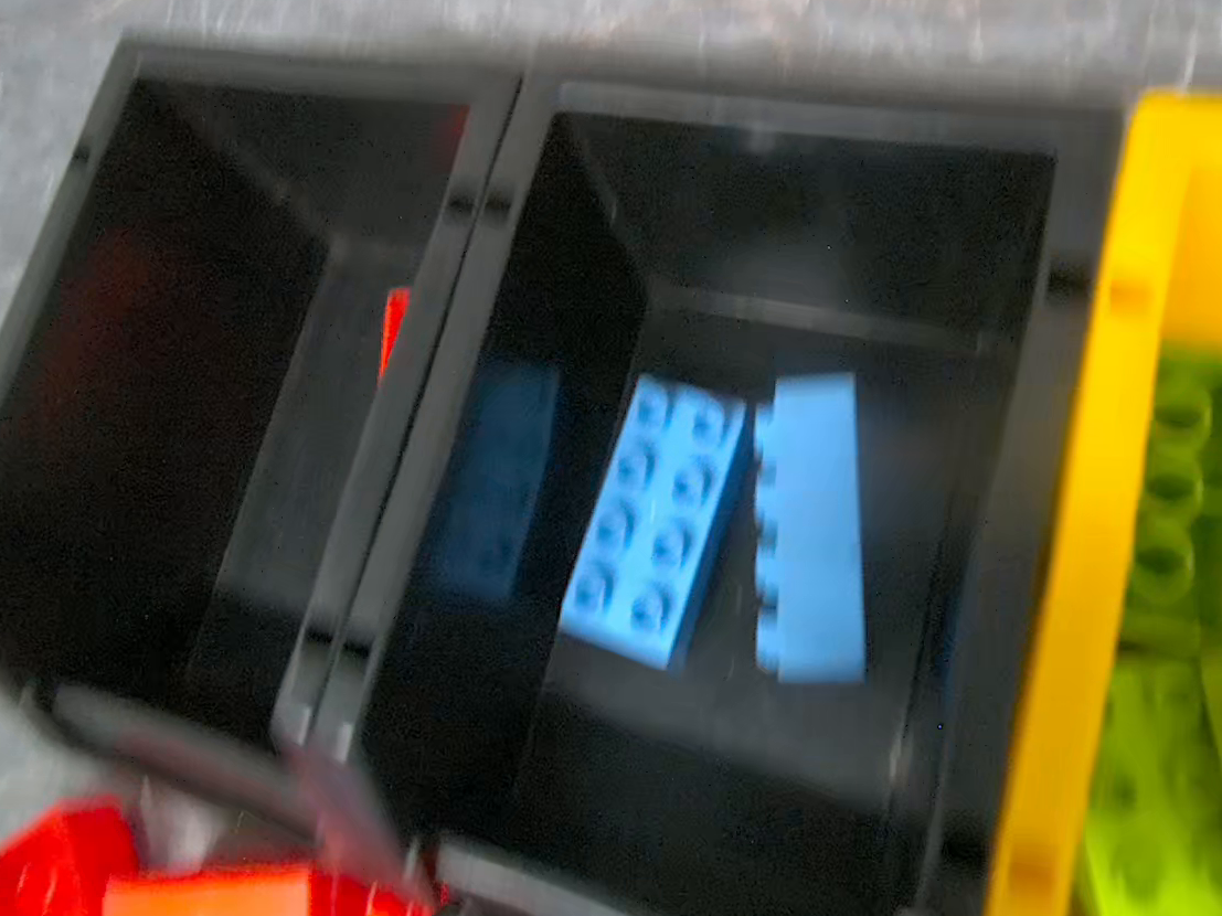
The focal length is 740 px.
From the image, estimate how long the stud-up blue brick at (633, 603) really is. Roughly is fine. -> 0.07 m.
Grasp planning: width of the stud-up blue brick at (633, 603)? Roughly is fine. -> 0.03 m.
